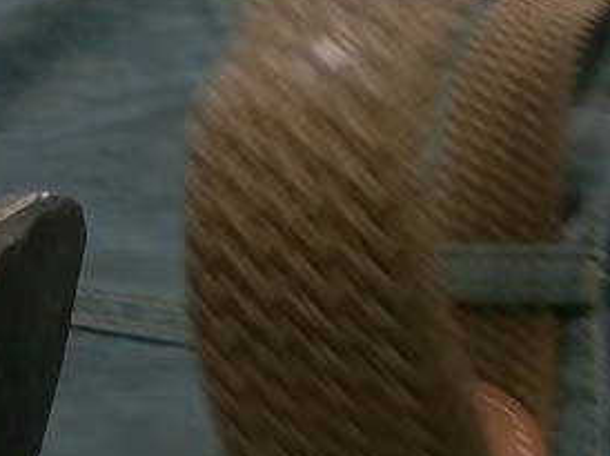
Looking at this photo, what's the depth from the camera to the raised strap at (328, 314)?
About 0.095 m.

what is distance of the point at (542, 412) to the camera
About 0.177 m.

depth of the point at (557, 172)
About 0.199 m.

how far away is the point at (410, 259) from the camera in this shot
About 0.095 m.

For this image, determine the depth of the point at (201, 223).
About 0.101 m.

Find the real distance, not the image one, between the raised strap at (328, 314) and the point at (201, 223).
About 0.018 m.

